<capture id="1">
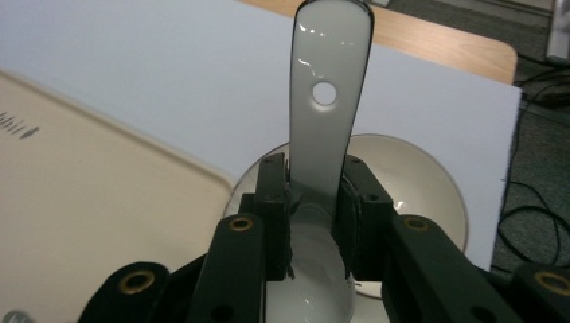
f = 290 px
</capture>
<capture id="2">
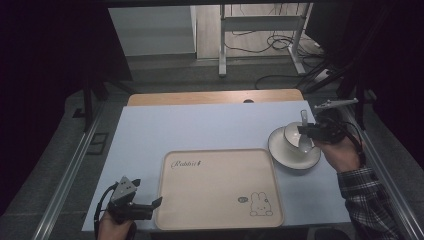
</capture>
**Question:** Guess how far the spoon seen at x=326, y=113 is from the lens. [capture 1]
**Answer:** 82 millimeters.

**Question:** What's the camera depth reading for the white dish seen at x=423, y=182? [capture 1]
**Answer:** 214 millimeters.

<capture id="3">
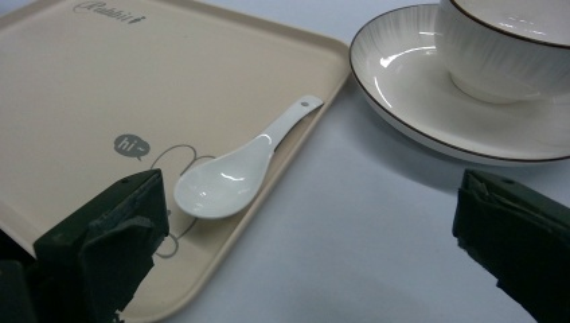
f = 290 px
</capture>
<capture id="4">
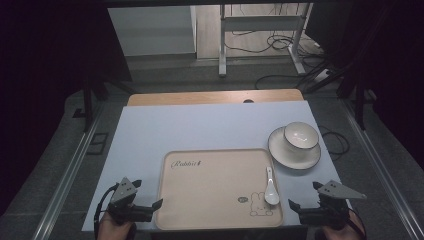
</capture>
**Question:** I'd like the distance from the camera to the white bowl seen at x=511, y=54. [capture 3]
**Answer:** 166 millimeters.

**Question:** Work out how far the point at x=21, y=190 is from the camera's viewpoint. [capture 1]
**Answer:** 285 millimeters.

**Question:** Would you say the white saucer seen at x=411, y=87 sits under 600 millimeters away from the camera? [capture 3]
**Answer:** Yes.

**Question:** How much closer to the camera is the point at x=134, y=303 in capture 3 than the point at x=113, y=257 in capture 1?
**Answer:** 101 millimeters.

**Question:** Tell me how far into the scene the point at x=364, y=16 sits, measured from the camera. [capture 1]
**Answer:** 71 millimeters.

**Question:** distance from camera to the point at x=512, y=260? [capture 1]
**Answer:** 928 millimeters.

